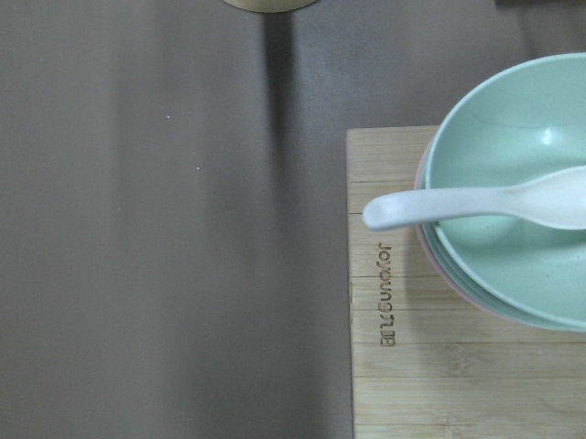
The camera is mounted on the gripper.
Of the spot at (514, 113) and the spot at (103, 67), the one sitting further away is the spot at (103, 67).
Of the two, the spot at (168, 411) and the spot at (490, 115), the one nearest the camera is the spot at (490, 115).
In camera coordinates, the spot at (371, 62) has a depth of 12.9 in.
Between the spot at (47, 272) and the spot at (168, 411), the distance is 5.6 in.
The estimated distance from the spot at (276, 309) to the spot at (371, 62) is 7.9 in.
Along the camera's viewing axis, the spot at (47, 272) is 12.9 in out.
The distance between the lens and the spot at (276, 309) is 12.2 in.
